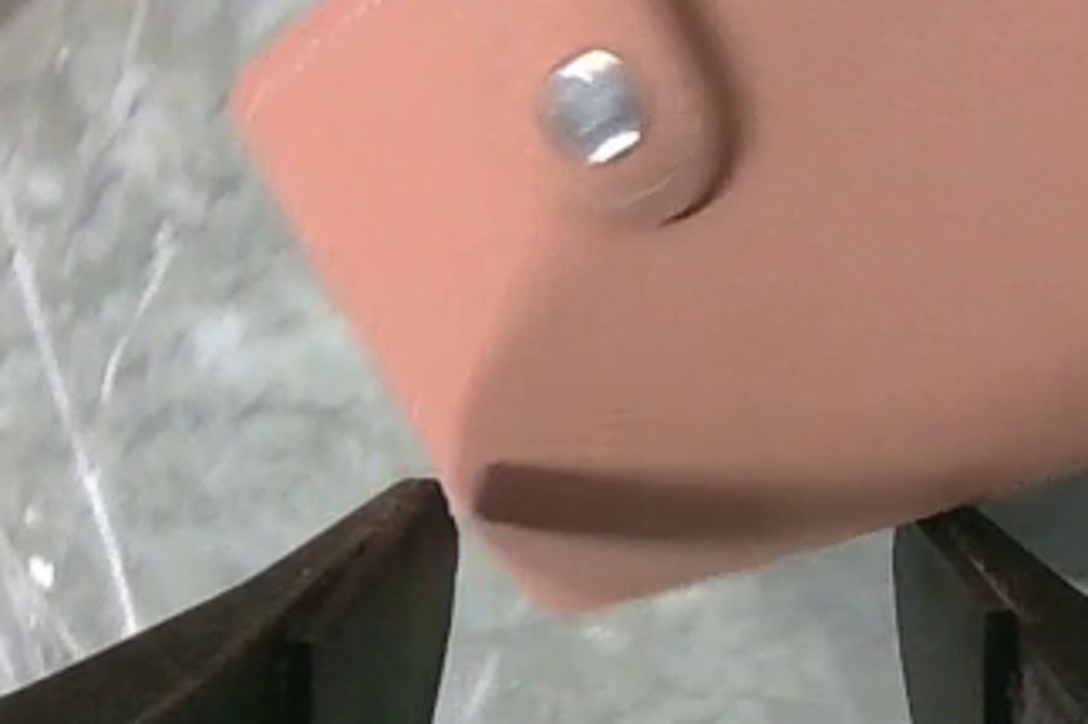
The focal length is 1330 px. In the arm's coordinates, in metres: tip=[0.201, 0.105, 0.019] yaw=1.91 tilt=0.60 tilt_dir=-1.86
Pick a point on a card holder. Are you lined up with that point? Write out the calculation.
Card holder: pixel (874, 58)
Going straight down, the gripper lands at: (698, 497)
Offset right in the image ≈ 0.024 m
Offset up in the image ≈ 0.059 m
Image right, in the arm's axes = (cos(yaw), sin(yaw)) = (cos(1.91), sin(1.91)) = (-0.333, 0.943)
Image up, in the arm's axes = (-sin(yaw), cos(yaw)) = (-0.943, -0.333)
Move = offset right × image right + offset up × image up = 0.024 × (-0.333, 0.943) + 0.059 × (-0.943, -0.333) = (-0.064, 0.003) m
Target = tip + move = (0.201, 0.105) + (-0.064, 0.003) = (0.137, 0.108) m
Distance to move = √((-0.064)² + 0.003²) = 0.064 m
Lined up (within 0.02 m)? 0.064 ≥ 0.02, so no
